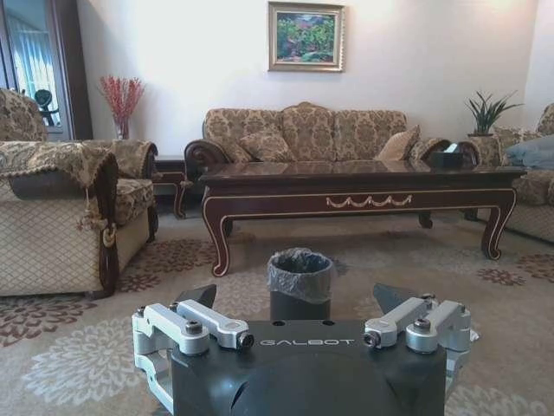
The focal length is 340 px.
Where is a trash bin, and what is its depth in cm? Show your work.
Pixel: (295, 292)
Endpoints: (268, 284), (330, 283)
Size in the image = √((330 - 268)² + (284 - 283)²) = 62 px
Actual size ≈ 20.2 cm
Distance = focal length · actual size / size in the image = 340 · 20.2 / 62 = 110.8 cm
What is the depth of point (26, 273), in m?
1.374
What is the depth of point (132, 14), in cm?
323.0
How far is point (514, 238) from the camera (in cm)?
229.5
